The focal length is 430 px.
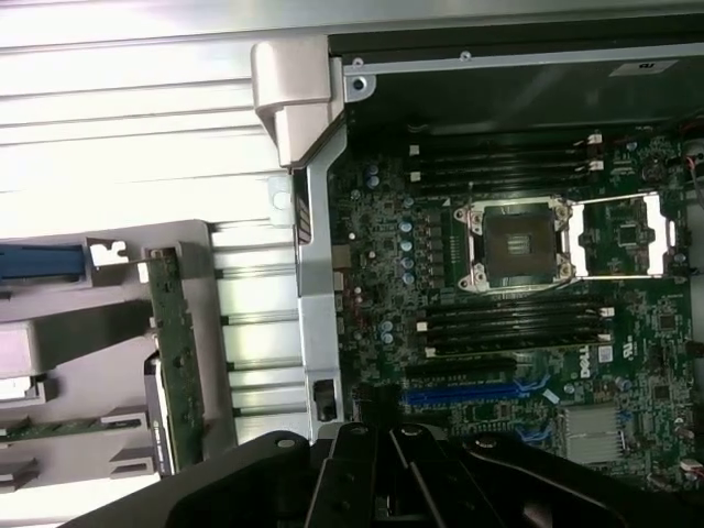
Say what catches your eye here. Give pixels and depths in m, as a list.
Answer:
- gpu (176,352): 0.305 m

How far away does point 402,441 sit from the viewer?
0.341 ft

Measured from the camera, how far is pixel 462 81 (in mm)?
226

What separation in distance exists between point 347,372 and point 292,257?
10.5 centimetres

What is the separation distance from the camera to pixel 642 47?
0.202 metres

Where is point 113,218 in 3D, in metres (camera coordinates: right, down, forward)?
(-0.202, -0.044, 0.366)

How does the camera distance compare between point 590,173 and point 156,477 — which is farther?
point 156,477

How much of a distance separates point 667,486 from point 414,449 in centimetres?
39.0

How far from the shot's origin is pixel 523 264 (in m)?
0.352

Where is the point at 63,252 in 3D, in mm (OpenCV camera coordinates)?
(-201, -12, 300)

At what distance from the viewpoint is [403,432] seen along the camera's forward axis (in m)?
0.110

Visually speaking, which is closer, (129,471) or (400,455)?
(400,455)

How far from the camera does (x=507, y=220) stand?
35.0 cm

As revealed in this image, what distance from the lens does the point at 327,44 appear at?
0.643 ft

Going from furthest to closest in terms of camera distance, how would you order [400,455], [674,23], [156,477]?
1. [156,477]
2. [674,23]
3. [400,455]

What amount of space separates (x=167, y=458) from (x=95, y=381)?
0.123 m

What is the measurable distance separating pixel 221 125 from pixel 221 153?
2.3 centimetres

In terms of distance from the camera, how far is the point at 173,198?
0.366 meters
